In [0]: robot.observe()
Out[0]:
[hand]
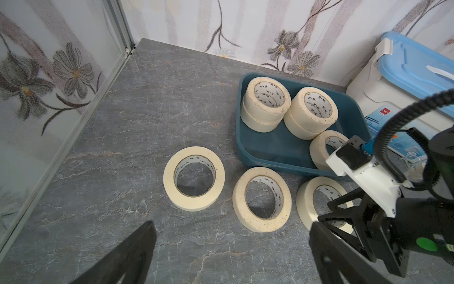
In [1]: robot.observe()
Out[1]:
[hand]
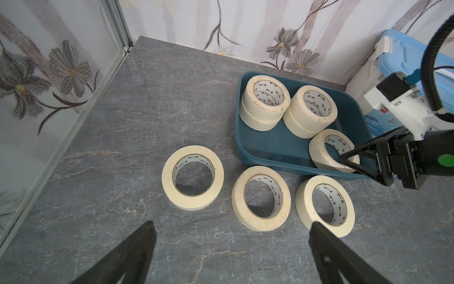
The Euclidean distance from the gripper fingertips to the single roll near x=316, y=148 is 371mm.
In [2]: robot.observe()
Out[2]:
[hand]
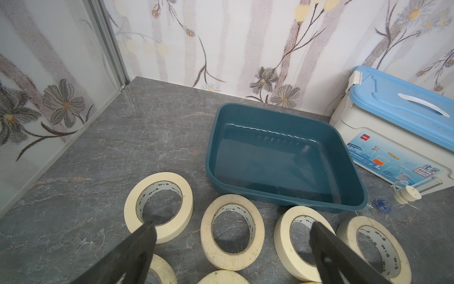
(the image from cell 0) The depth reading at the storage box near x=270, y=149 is 405mm.
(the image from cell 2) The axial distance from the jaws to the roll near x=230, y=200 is 168mm.
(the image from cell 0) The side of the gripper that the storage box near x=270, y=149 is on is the right.
